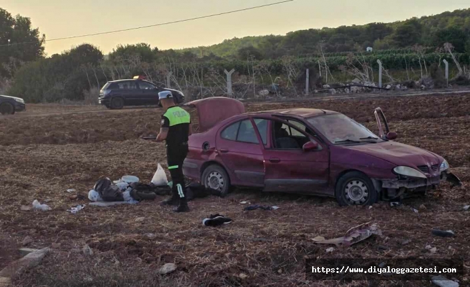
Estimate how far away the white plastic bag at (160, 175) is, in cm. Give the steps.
Endpoints: (158, 163), (158, 186)
Physical size ~ 39.8 cm
Size in the image = 186 - 163 = 23 px
Focal length ~ 620 px
Distance from the camera = focal length * physical size / size in the image = 620 * 39.8 / 23 = 1072.9 cm
